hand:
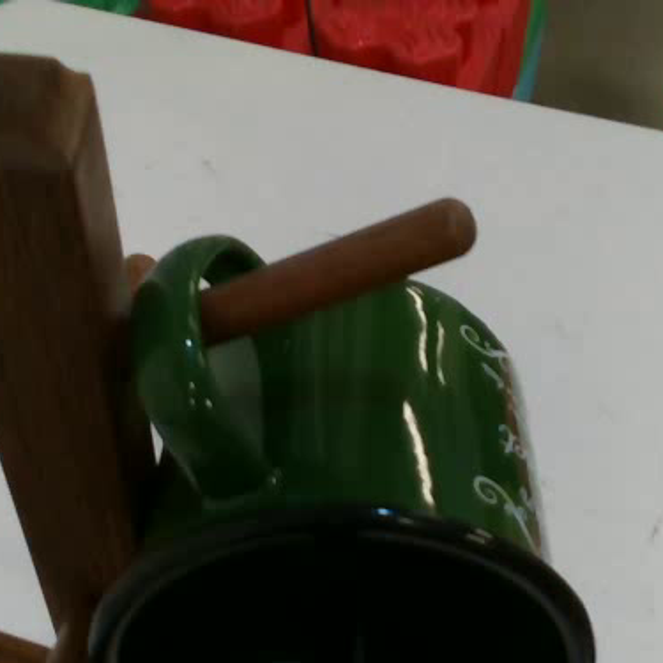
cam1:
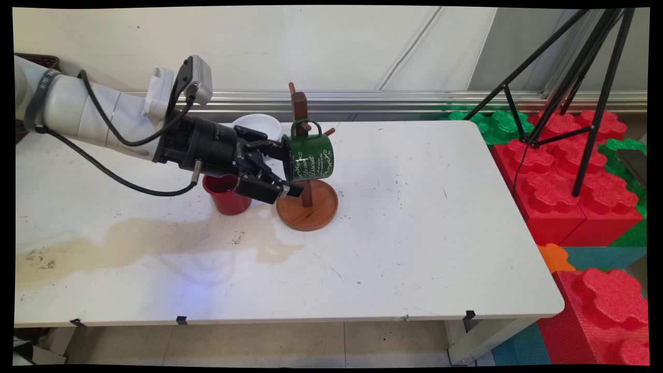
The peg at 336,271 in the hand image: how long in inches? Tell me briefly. Estimated 1.8 inches.
